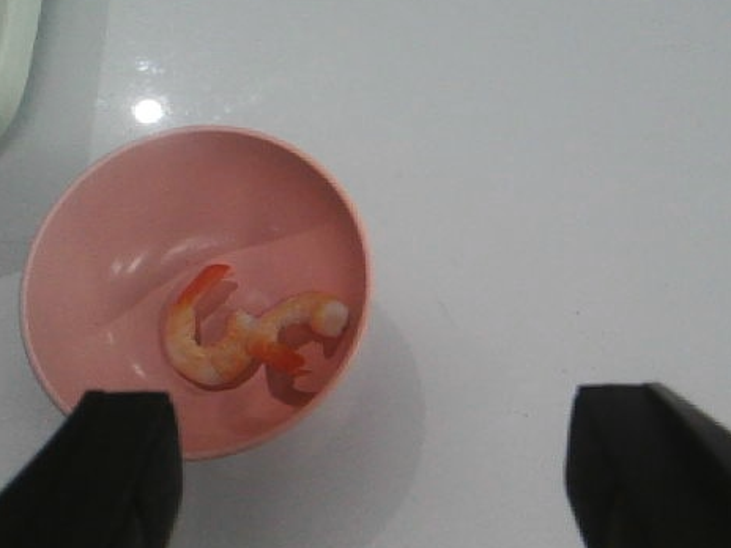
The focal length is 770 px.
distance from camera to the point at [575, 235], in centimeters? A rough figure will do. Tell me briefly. The point at [575, 235] lies at roughly 38 cm from the camera.
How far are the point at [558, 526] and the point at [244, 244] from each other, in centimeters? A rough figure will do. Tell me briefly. As the crow flies, the point at [558, 526] to the point at [244, 244] is 18 cm.
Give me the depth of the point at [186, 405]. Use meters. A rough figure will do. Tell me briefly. In this image, the depth of the point at [186, 405] is roughly 0.33 m.
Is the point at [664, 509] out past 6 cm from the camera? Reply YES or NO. YES
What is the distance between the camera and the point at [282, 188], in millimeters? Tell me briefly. The camera is separated from the point at [282, 188] by 339 mm.
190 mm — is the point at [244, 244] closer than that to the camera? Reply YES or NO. NO
